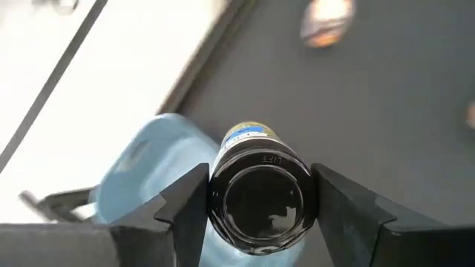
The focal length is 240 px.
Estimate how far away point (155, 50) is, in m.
0.485
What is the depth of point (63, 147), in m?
0.527
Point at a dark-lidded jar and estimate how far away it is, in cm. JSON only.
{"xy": [263, 184], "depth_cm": 9.2}
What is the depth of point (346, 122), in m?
0.312
